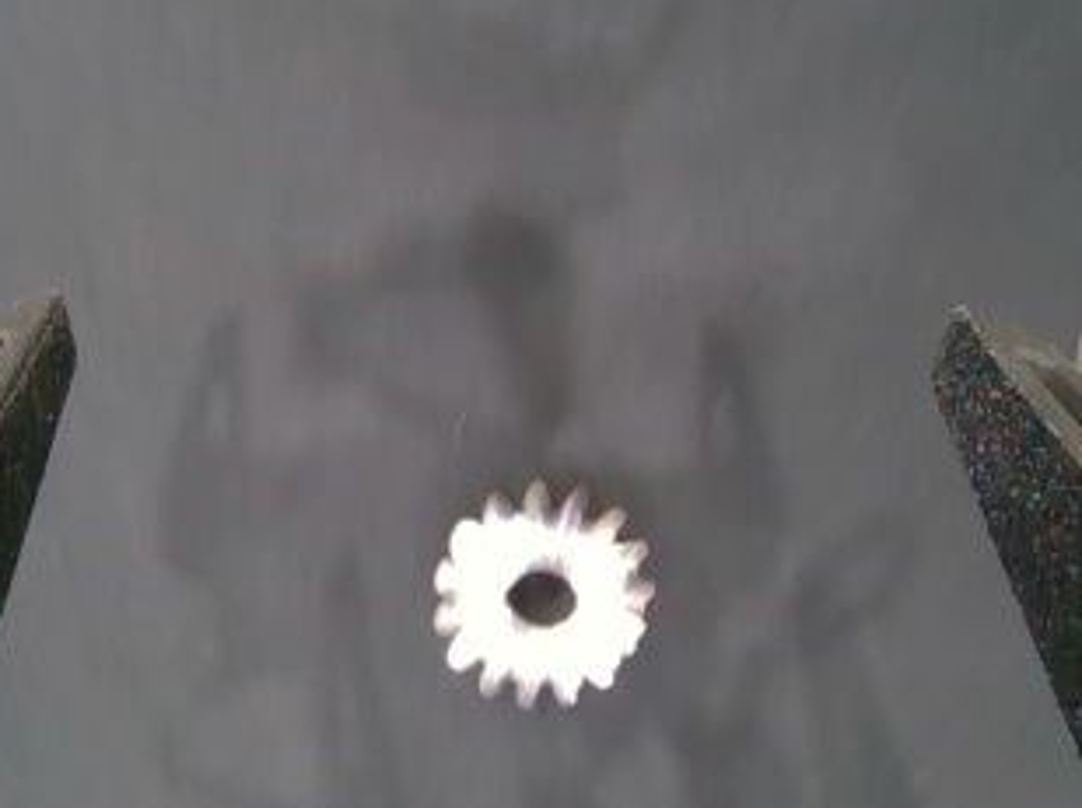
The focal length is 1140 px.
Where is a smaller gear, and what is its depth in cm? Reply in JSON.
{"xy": [544, 596], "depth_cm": 23.6}
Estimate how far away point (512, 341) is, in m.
0.248
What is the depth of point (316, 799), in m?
0.259
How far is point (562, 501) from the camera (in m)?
0.252
